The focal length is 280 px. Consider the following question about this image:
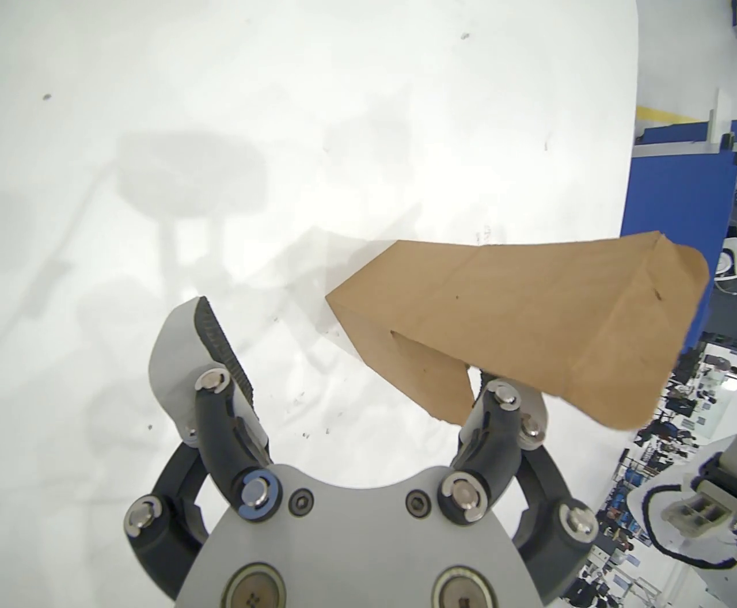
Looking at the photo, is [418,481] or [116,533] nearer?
[418,481]

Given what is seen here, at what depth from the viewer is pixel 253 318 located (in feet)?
0.595

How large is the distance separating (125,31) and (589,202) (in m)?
0.529

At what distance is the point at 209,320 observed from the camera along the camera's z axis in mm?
99

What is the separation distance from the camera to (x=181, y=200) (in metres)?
0.143

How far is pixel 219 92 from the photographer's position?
0.138m

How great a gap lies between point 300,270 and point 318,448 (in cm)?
15.8

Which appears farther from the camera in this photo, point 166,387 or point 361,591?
point 166,387

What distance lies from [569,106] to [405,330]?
0.378 meters

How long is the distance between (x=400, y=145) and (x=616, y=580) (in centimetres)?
832.9

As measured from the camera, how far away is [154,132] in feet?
0.424

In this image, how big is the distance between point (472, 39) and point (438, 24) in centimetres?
3.9

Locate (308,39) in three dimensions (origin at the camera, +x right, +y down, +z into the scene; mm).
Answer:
(-29, -159, 152)

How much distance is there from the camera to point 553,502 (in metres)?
0.069

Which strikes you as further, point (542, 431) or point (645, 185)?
point (645, 185)

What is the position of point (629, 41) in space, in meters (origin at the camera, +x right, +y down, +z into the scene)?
(0.406, -0.406, 0.348)

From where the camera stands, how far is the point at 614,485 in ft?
16.582

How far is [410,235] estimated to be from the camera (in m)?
0.232

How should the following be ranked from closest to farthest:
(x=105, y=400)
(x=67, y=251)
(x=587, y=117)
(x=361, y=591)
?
(x=361, y=591) < (x=67, y=251) < (x=105, y=400) < (x=587, y=117)

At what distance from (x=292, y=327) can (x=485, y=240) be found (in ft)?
0.713

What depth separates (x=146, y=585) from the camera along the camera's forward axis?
188mm

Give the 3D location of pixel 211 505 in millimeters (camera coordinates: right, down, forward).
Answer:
(-111, 146, 199)

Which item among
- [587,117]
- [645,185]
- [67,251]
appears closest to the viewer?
[67,251]
